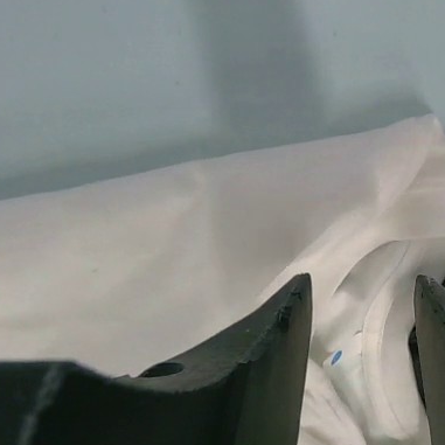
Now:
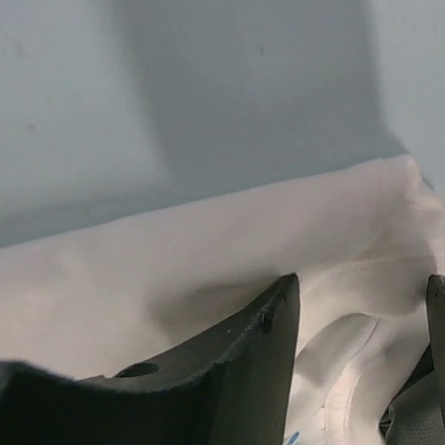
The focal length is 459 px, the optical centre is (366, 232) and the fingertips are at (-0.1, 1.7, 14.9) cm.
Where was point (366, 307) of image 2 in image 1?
[399, 235]
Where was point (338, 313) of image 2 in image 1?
[376, 243]
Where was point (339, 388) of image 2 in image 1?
[374, 311]
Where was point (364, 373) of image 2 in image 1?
[397, 296]
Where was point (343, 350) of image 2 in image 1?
[380, 274]
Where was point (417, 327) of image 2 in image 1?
[442, 248]
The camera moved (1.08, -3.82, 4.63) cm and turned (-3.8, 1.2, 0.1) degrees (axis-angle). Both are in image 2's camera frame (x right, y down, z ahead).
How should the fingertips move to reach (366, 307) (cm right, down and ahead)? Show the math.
Match in image 1: (399, 235)
Lens distortion: small
Corrected for the turn = (399, 235) rotated by (3.8, -1.2, -0.1) degrees = (389, 204)
Parallax in y = 204 - 307 = -103 px
Pixels from centre = 204 - 232 = -28 px
Depth = (focal length * move down - pixels from centre * move ahead) / parallax = (459 * (-3.82) - (-28) * 4.63) / (-103) = (-1753.38 - (-129.64)) / (-103) = -1623.74 / (-103) = 15.8 cm
Right of the camera = (x - centre x) * depth / focal length = (366 - 366) * 15.8 / 459 = 0.0 cm
Down from the camera = (y - centre y) * depth / focal length = (307 - 232) * 15.8 / 459 = 2.6 cm
From the fingertips = (right, down, depth) - fingertips = (0.0, 2.6, 15.8) - (-0.1, 1.7, 14.9) = (0.1, 0.9, 0.9) cm
Between the fingers? maybe
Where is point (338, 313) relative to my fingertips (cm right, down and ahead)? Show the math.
Match in image 1: (376, 243)
Lens distortion: small
Corrected for the turn = (376, 243) rotated by (3.8, -1.2, -0.1) degrees = (366, 213)
Parallax in y = 213 - 313 = -100 px
Pixels from centre = 213 - 232 = -19 px
Depth = (focal length * move down - pixels from centre * move ahead) / parallax = (459 * (-3.82) - (-19) * 4.63) / (-100) = (-1753.38 - (-87.97)) / (-100) = -1665.41 / (-100) = 16.7 cm
Right of the camera = (x - centre x) * depth / focal length = (338 - 366) * 16.7 / 459 = -1.0 cm
Down from the camera = (y - centre y) * depth / focal length = (313 - 232) * 16.7 / 459 = 2.9 cm
From the fingertips = (right, down, depth) - fingertips = (-1.0, 2.9, 16.7) - (-0.1, 1.7, 14.9) = (-0.9, 1.2, 1.8) cm
Between the fingers? no
